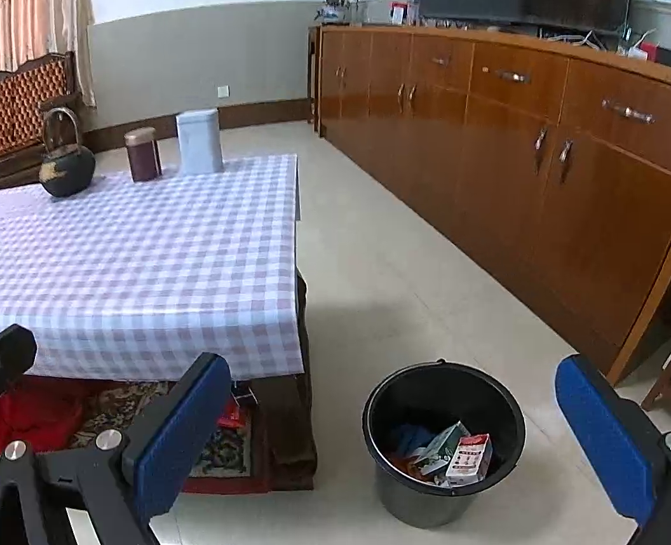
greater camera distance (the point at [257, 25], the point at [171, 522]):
the point at [257, 25]
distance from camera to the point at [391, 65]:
57.7 inches
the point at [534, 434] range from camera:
28.2 inches
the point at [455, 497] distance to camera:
18.0 inches
